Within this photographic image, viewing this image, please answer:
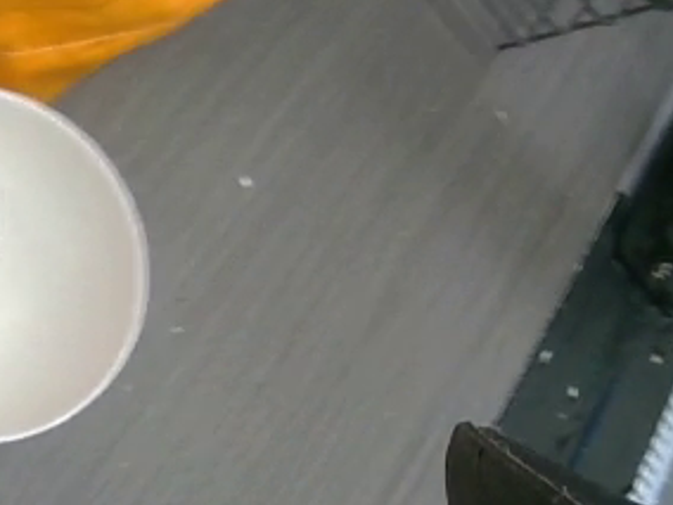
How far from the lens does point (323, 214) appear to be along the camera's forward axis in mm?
464

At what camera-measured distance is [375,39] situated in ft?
1.670

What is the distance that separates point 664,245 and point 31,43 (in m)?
0.430

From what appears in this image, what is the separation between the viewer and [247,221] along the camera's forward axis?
435 mm

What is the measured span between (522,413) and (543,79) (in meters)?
0.203

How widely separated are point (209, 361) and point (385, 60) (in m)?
0.198

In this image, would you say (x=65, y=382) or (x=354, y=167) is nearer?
(x=65, y=382)

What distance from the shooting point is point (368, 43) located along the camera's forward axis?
1.656 ft

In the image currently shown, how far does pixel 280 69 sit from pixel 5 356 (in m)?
0.214

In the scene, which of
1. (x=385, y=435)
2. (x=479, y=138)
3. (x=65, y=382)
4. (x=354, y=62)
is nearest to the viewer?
(x=65, y=382)

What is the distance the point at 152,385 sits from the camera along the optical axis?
15.28 inches

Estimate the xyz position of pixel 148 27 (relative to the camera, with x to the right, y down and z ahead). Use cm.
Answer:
(-7.6, -9.0, 37.2)

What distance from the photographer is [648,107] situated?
25.58 inches

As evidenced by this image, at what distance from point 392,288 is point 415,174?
6.5 centimetres

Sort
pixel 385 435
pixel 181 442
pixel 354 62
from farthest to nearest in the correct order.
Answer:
1. pixel 354 62
2. pixel 385 435
3. pixel 181 442

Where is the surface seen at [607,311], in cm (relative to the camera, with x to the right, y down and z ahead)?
(15.9, 3.6, 58.2)

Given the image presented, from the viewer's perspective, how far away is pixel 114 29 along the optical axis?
1.171 feet

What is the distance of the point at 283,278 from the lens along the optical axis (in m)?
0.441

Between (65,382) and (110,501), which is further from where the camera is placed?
(110,501)

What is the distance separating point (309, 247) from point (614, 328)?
22.5cm

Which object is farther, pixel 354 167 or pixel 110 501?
pixel 354 167

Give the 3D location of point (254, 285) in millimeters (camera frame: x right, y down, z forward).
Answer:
(-38, 16, 431)

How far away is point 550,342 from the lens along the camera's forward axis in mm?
547
